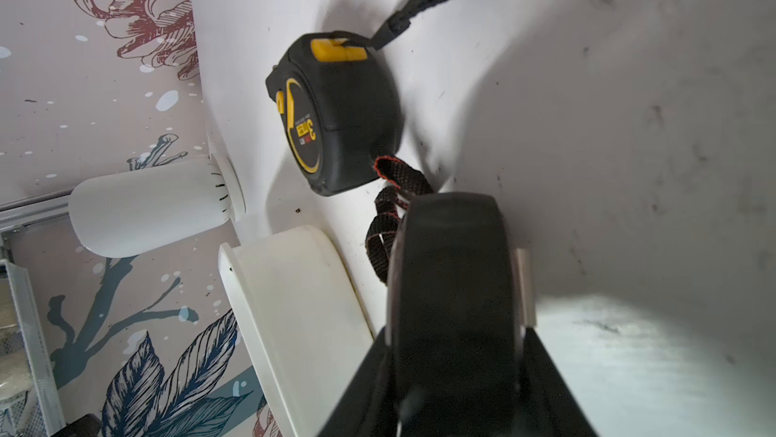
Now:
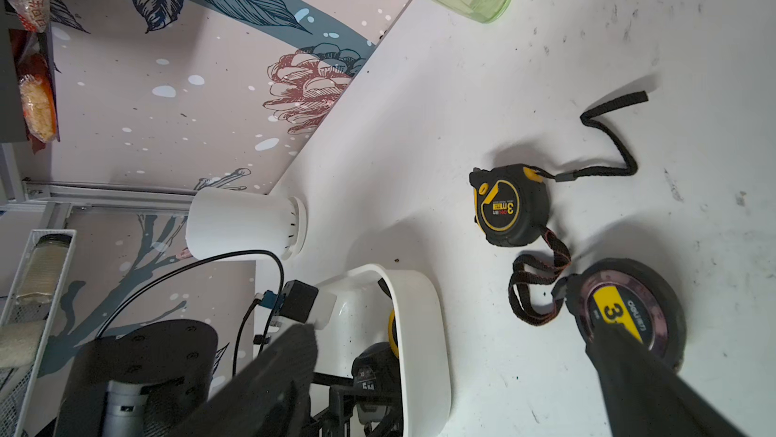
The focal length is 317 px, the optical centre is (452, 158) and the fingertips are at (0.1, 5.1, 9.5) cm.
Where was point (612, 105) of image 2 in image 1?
out of view
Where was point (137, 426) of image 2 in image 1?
out of view
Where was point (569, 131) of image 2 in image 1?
out of view
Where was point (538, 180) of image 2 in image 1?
[352, 57]
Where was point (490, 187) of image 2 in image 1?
[285, 98]
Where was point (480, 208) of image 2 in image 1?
[289, 138]
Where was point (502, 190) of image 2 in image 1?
[296, 98]
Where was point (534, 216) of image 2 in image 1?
[352, 134]
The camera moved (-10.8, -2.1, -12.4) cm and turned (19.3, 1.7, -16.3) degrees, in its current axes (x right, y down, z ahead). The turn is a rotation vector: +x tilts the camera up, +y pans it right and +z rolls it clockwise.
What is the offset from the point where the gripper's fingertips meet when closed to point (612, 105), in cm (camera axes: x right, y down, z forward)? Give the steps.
Same point in image 1: out of view, so can't triangulate
Depth: about 23.4 cm
Right of the camera: about 11.8 cm
Down from the camera: about -3.7 cm
From the fingertips = (right, down, depth) - fingertips = (11.8, -3.7, 23.4) - (0.1, 5.1, 9.5) = (11.7, -8.8, 13.9) cm
Is that point where the fingertips would close? no
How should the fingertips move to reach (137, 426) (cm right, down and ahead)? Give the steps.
Same point in image 1: out of view, so can't triangulate
Depth: about 18.6 cm
Right of the camera: about -18.5 cm
Down from the camera: about 14.7 cm
From the fingertips = (right, down, depth) - fingertips = (-18.5, 14.7, 18.6) - (0.1, 5.1, 9.5) = (-18.6, 9.6, 9.1) cm
Is that point where the fingertips would close? no
